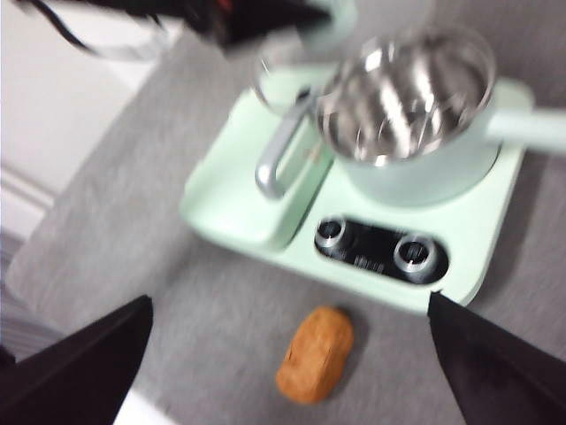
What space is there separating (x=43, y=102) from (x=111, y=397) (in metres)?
1.558

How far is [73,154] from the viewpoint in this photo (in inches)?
58.77

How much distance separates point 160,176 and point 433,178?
0.515m

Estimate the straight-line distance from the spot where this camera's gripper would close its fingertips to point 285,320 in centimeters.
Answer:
34.2

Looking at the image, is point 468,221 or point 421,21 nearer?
point 468,221

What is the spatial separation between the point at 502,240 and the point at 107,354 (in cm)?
38.3

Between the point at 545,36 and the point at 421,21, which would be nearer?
the point at 545,36

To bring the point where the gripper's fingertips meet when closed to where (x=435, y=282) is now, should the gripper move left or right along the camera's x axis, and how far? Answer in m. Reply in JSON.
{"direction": "right", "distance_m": 0.123}

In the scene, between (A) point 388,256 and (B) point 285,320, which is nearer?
(A) point 388,256

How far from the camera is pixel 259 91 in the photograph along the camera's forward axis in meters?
0.539

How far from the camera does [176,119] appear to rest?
0.791 meters

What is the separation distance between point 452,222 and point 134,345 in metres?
0.315

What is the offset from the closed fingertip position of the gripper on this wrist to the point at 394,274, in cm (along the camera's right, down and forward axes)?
(9.3, 2.8, 23.6)

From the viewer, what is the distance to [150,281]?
0.586 meters

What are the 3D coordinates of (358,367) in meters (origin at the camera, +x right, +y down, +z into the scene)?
(0.067, 0.153, 0.390)

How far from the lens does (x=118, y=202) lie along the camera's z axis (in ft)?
2.399

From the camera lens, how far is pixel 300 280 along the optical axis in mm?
469

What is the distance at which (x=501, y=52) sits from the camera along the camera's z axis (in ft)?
1.650

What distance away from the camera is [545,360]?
0.082 m

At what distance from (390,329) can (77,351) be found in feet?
1.147

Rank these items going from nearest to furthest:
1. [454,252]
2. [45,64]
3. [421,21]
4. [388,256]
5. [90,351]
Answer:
[90,351] < [454,252] < [388,256] < [421,21] < [45,64]

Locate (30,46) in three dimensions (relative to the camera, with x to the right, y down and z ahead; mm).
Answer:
(-843, -535, 1294)

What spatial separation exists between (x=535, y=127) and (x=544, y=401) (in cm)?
28.5

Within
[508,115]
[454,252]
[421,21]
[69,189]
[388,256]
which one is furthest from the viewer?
[69,189]

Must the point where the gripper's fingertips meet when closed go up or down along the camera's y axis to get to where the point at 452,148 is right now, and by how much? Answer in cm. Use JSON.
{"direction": "up", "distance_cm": 7.9}

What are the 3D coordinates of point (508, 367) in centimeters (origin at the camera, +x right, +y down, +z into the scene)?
(4.5, 3.3, 8.3)

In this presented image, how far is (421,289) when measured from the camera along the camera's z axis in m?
0.343
